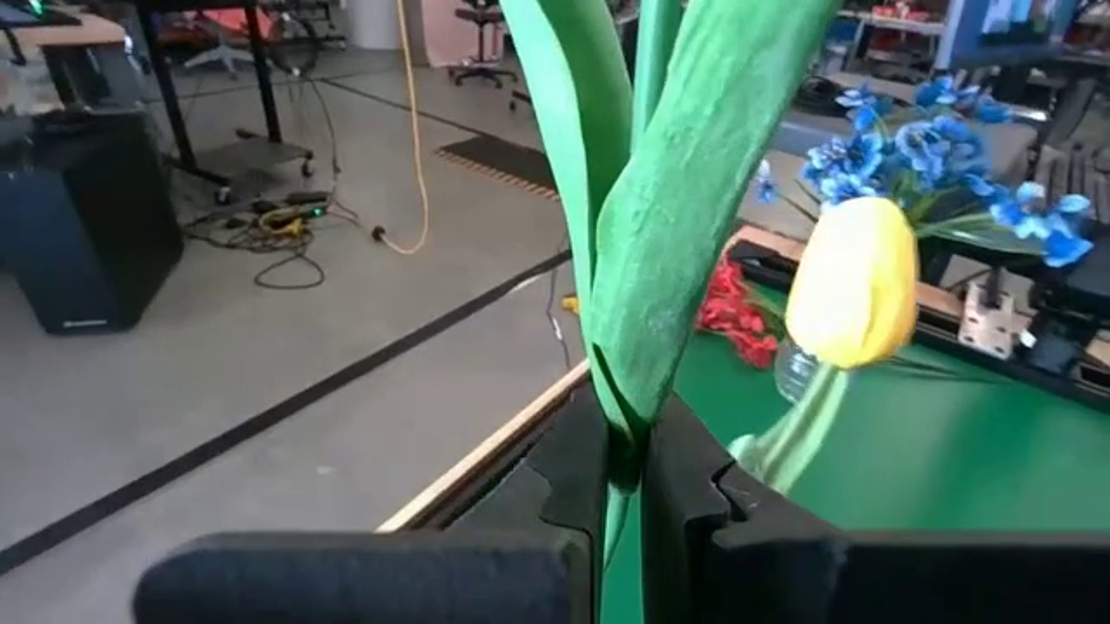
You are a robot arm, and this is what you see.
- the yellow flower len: 0.047 metres
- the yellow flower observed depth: 0.150 metres
